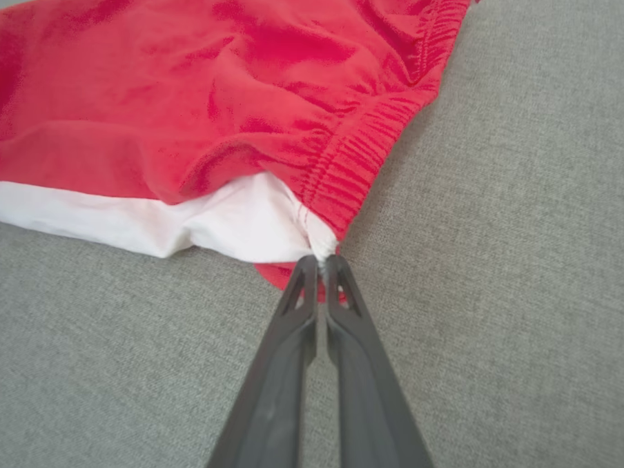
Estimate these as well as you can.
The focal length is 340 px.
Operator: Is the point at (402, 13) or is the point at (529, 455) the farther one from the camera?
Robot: The point at (402, 13).
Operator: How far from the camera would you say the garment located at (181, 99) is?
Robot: ~6.4in.
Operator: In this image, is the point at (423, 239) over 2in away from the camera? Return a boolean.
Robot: True
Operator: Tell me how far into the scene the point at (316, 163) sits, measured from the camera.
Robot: ~4.6in.
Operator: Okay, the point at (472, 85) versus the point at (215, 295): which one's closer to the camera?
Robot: The point at (215, 295).
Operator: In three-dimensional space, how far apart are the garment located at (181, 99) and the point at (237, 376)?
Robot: ~5.0in.
